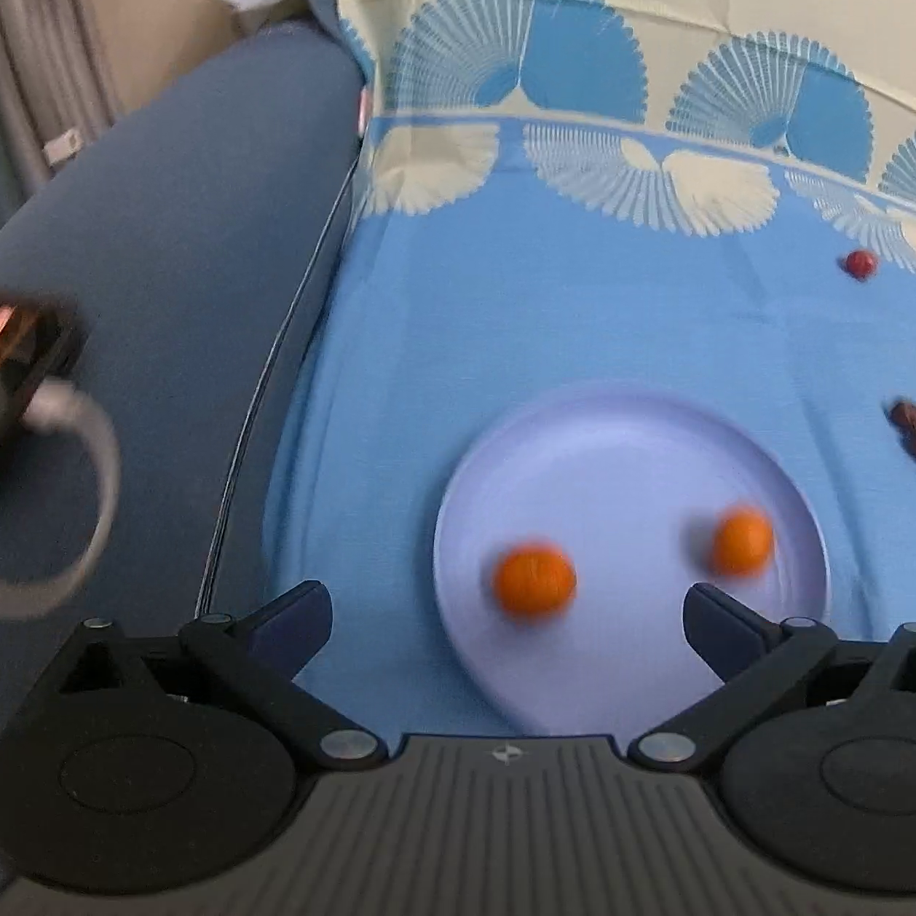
will need to grip the orange seen at column 533, row 575, how wide is it
Use meters. Leave out the unit.

0.037

how far away is the orange seen at column 533, row 575 from the blue bedsheet seen at column 492, row 299
Use meters. Leave out the unit.

0.220

In terms of depth, which comes first from the camera: the blue bedsheet seen at column 492, row 299 or the orange seen at column 533, row 575?

orange

